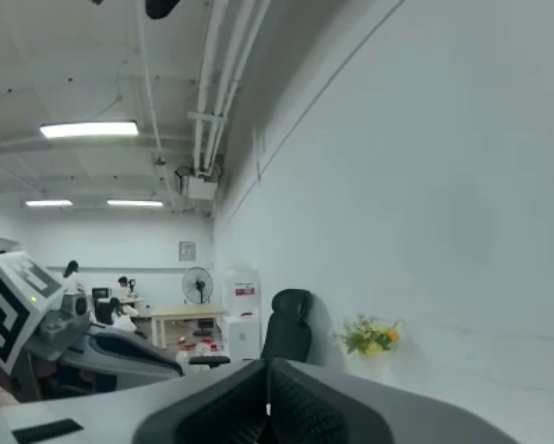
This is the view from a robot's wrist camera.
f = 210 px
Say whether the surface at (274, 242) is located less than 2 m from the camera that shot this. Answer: yep
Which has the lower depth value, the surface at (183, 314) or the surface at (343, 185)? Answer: surface at (343, 185)
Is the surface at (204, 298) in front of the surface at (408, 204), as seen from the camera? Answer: nope
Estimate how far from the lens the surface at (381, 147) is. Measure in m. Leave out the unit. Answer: 0.68
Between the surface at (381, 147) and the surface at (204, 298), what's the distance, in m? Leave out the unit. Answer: 4.49
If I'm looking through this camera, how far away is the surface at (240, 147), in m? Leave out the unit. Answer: 2.79
